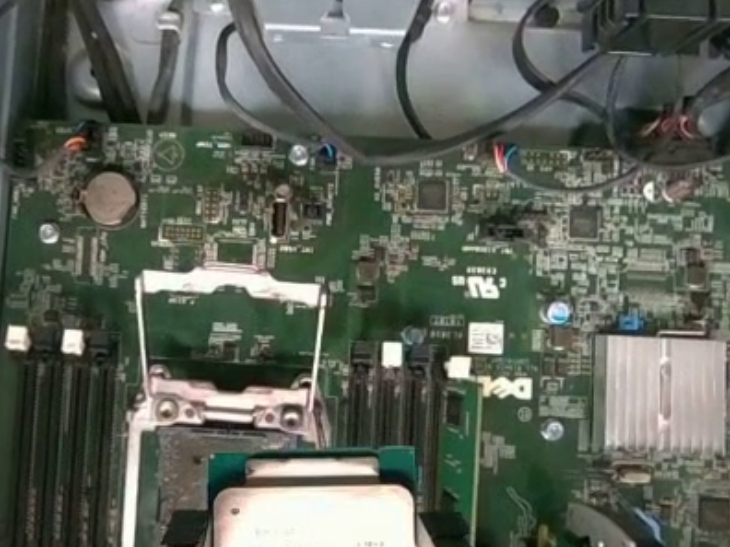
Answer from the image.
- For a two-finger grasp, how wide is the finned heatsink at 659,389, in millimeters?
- About 46 mm.
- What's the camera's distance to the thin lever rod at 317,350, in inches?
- 10.7 in or so.
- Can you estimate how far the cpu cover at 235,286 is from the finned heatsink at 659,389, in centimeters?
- Around 15.9 cm, point to point.
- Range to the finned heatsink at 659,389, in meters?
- I'd estimate 0.262 m.
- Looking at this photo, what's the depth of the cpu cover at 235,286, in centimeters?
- Approximately 27.9 cm.
